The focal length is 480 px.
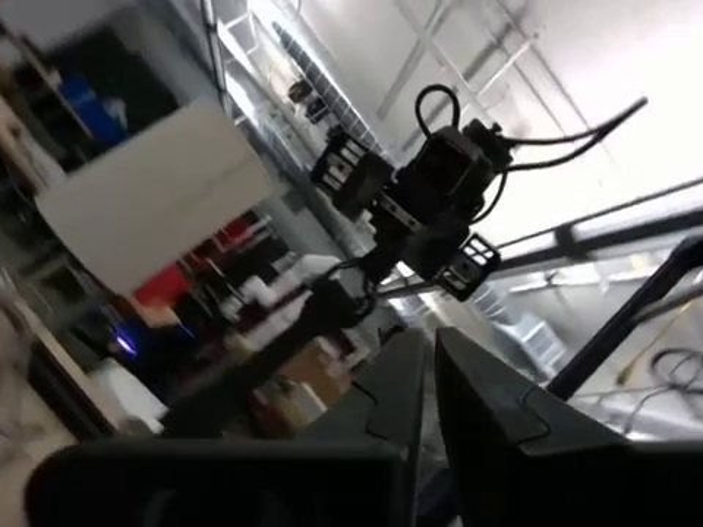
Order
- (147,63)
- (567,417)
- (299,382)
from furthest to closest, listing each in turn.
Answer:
1. (147,63)
2. (299,382)
3. (567,417)

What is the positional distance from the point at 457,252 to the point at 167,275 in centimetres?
204.7

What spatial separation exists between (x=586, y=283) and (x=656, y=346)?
0.661m

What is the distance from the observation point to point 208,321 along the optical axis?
2697mm

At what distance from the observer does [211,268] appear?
4174mm

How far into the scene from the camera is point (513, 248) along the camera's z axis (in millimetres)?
2347

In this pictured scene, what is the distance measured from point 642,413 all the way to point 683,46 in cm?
205.3

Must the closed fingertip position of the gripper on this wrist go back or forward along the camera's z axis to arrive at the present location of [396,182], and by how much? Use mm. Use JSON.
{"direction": "forward", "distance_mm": 327}

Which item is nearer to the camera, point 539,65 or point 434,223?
point 434,223

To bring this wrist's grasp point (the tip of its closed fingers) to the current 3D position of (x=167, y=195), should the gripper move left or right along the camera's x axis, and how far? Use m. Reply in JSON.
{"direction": "left", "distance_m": 0.240}

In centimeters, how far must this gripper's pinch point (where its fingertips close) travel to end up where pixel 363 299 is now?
63.3

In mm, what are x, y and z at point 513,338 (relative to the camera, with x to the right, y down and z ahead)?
(1345, 626, 3829)

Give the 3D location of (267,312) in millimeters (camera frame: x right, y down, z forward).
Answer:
(-418, 248, 2429)

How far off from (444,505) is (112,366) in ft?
4.664

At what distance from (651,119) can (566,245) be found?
2.882 ft

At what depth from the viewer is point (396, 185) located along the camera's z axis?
434 mm

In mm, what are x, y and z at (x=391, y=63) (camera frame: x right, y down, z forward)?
(326, -1588, 3761)

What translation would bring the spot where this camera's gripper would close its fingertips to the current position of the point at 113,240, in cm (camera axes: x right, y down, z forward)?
(-29.5, -4.6, 46.7)

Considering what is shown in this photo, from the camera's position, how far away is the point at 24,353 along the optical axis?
67.2 cm

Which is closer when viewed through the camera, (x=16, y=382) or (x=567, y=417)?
(x=567, y=417)

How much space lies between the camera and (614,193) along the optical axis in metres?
2.594

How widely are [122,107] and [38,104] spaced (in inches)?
26.31

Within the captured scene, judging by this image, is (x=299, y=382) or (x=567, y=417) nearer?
(x=567, y=417)

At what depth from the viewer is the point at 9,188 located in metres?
3.603

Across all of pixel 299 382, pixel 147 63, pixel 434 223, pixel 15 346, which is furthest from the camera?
pixel 147 63

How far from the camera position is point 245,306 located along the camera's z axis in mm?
2438

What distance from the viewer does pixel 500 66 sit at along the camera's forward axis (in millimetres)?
2866
